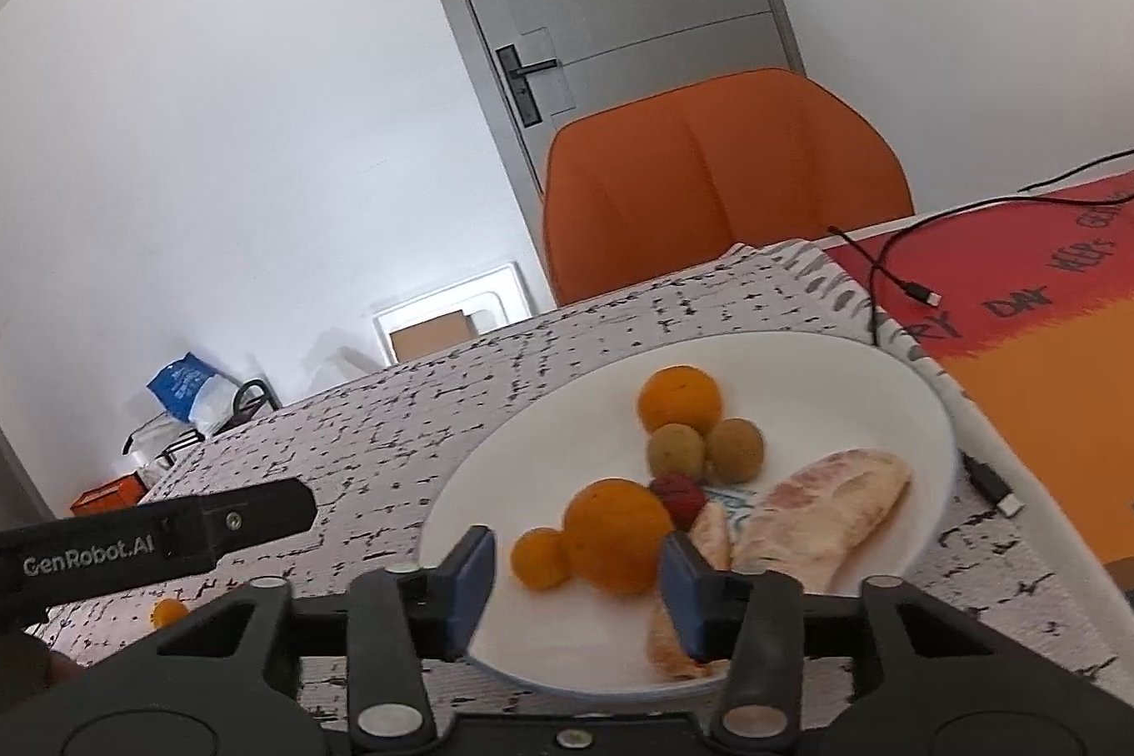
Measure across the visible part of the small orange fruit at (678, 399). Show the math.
True size ≈ 3.8 cm
Edge pixels: (638, 397), (721, 402)
Size in the image = √((721 - 638)² + (402 - 397)²) = 83 px
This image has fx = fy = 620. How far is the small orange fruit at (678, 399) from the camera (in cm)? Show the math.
Distance = focal length × true size / size in the image = 620 × 3.8 / 83 = 28.4 cm
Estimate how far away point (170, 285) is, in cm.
177.7
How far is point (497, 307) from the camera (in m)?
1.798
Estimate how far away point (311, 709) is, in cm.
21.8
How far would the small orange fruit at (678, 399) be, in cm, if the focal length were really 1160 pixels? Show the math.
Distance = focal length × true size / size in the image = 1160 × 3.8 / 83 = 53.1 cm
